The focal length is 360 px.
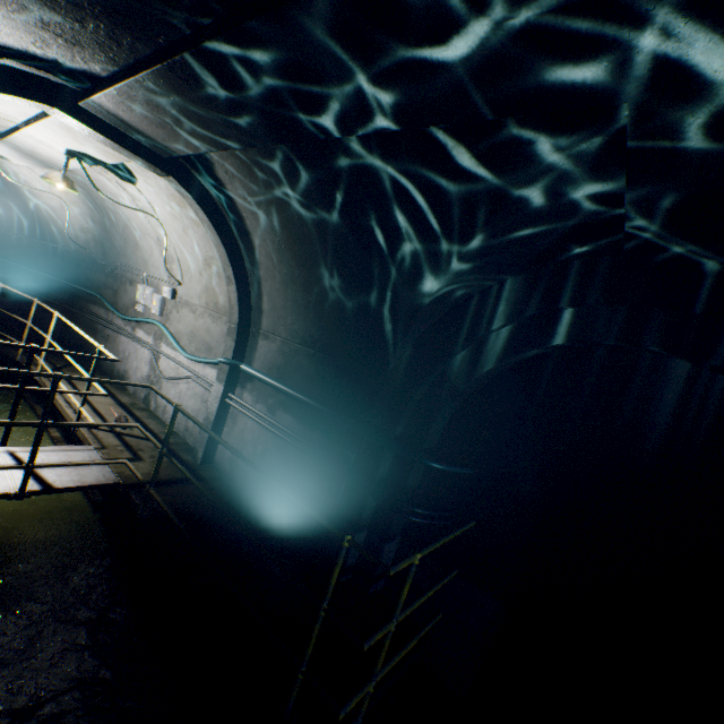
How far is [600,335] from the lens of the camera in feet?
10.00

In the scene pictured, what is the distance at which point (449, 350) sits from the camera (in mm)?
3633

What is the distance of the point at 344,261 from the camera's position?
380 centimetres

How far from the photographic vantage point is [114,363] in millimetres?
8289

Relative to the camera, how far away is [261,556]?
3900 mm

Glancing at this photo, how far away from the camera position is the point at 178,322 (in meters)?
6.91

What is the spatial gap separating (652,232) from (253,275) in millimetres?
4412

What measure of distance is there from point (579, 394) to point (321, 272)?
2.91 m

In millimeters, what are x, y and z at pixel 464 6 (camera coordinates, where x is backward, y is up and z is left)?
(-1307, 1284, -370)

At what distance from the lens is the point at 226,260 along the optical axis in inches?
196

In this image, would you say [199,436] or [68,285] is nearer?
[199,436]

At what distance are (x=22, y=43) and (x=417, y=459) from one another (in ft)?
14.6

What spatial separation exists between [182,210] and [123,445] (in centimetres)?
356

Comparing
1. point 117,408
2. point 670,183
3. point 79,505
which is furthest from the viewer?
point 117,408

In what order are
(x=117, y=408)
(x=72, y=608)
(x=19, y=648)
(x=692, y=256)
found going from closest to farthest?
(x=692, y=256), (x=19, y=648), (x=72, y=608), (x=117, y=408)

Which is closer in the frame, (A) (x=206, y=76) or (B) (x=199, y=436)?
(A) (x=206, y=76)

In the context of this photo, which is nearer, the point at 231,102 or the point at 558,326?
the point at 231,102

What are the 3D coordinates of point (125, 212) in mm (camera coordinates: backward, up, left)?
(-6953, 2879, 4552)

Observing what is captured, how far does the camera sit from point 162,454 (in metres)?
3.91

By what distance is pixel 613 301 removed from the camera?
9.54 feet

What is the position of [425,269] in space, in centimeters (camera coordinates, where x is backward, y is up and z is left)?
(-318, 81, -56)

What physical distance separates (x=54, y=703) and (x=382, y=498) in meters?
3.08

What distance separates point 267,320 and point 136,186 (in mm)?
3091
